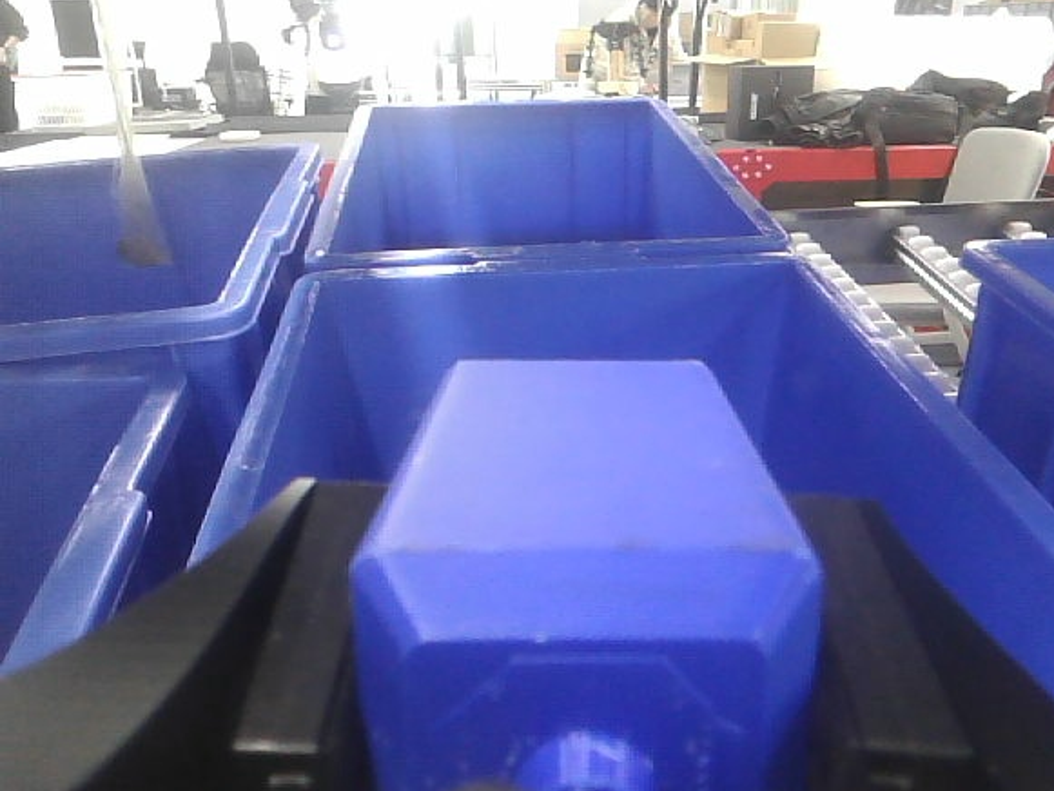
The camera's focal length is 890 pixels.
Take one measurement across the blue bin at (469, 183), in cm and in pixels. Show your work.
Real span ≈ 34.2 cm
Edges: (329, 189), (728, 172)
Span in pixels = √((728 - 329)² + (189 - 172)²) = 399 px
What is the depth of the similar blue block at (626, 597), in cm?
7.8
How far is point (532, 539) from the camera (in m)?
0.080
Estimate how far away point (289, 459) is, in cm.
44.7
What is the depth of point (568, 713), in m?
0.074
